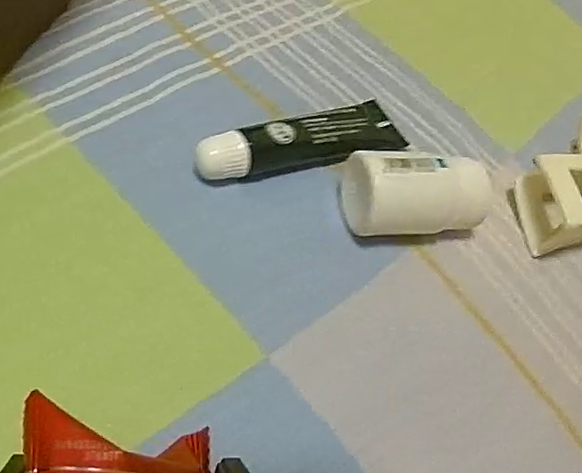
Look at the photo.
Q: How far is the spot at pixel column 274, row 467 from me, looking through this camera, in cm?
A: 17.5 centimetres.
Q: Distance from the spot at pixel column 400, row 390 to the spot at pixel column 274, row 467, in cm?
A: 4.8 centimetres.
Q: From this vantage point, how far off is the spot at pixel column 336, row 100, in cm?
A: 26.2 centimetres.
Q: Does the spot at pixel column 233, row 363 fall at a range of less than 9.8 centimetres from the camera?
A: No.
